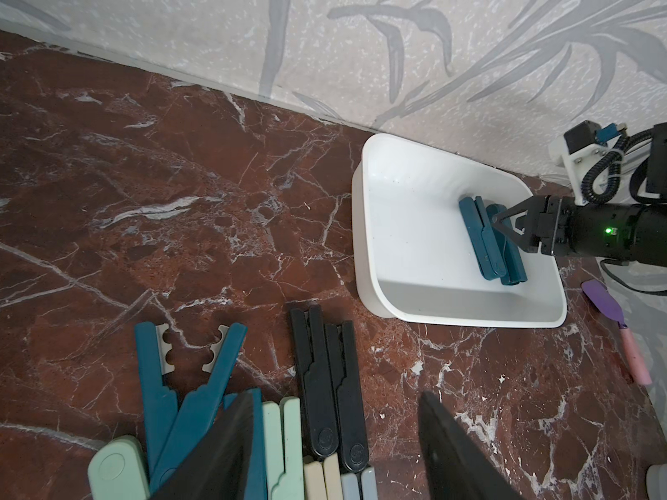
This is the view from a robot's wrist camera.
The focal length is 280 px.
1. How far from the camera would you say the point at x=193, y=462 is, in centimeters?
approximately 6.6 centimeters
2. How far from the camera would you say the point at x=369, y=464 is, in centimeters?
approximately 29.8 centimeters
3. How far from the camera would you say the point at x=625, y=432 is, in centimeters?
approximately 49.8 centimeters
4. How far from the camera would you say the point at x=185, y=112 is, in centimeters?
approximately 37.1 centimeters
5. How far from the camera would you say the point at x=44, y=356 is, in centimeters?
approximately 24.4 centimeters
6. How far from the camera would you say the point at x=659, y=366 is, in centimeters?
approximately 58.6 centimeters
